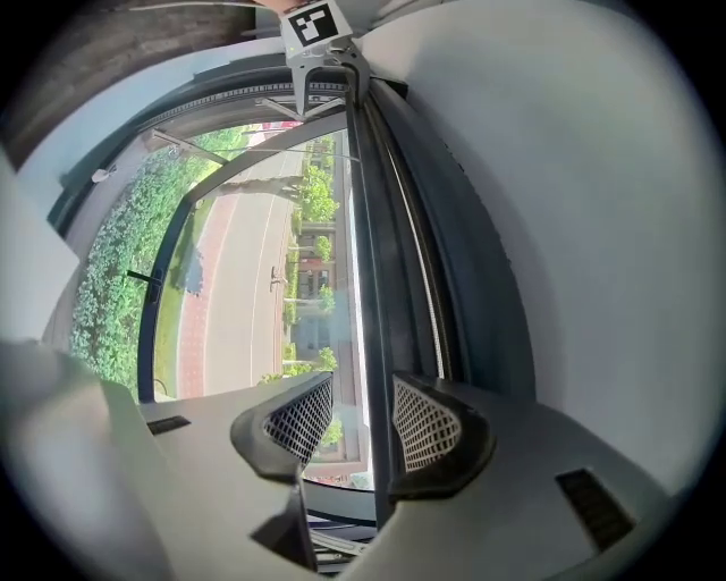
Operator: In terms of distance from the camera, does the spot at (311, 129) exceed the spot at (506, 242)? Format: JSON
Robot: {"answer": true}
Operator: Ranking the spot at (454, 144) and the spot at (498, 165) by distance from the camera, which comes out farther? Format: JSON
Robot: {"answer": "spot at (454, 144)"}
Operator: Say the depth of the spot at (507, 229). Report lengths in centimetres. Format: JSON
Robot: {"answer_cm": 17.7}
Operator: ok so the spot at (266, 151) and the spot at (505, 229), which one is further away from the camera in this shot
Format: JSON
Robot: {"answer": "spot at (266, 151)"}
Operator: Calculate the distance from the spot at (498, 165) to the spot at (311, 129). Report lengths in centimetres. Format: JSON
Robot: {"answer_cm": 47.7}
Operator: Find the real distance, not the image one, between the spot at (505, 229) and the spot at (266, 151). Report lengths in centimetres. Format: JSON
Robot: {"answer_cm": 58.2}
